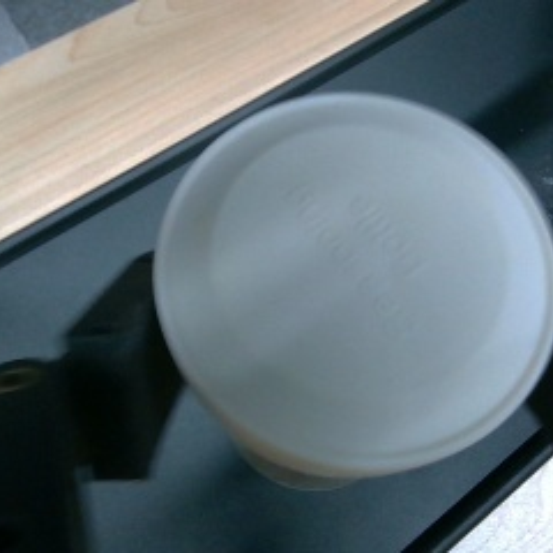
<question>Could you tell me whether the white-lidded round container would fit into a gap 0.04 metres wide? True or false?</question>
<answer>false</answer>
<question>Give me the range from the camera to the white-lidded round container. Roughly is fine.</question>
<answer>roughly 0.08 metres</answer>
